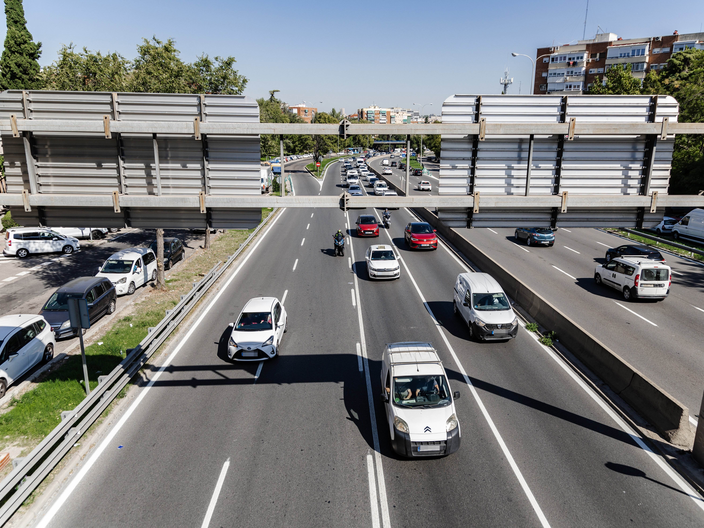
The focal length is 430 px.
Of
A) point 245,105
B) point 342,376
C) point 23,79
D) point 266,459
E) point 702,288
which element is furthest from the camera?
point 23,79

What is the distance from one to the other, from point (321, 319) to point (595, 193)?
12.2 m

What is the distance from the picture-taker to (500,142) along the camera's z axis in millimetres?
8477

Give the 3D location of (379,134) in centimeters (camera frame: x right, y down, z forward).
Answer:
(48, -223, 739)

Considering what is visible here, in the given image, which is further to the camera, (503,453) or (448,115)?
(503,453)

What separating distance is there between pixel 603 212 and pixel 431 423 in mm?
5884

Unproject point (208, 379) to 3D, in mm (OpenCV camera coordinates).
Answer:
(-4458, 3609, 13630)

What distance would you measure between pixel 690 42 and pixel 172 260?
8930 cm

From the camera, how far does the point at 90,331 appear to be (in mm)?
17156

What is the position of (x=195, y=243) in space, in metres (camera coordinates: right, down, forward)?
(-11.82, -1.59, 33.19)

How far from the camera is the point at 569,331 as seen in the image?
15.2 m

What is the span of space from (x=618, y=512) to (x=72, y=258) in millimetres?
31466

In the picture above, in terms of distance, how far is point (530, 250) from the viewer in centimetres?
3125

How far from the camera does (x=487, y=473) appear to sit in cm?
934

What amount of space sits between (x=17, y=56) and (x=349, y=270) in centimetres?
4219

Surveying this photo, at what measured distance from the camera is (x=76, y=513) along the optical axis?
844 centimetres

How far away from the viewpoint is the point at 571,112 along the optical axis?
8235 mm

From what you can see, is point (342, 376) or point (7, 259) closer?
point (342, 376)

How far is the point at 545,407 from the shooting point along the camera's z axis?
11769 millimetres

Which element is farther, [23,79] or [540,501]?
[23,79]

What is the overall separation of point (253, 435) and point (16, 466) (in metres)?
4.62

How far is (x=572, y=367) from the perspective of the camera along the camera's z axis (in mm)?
13990

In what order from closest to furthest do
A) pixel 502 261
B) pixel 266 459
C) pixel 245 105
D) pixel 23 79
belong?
pixel 245 105
pixel 266 459
pixel 502 261
pixel 23 79
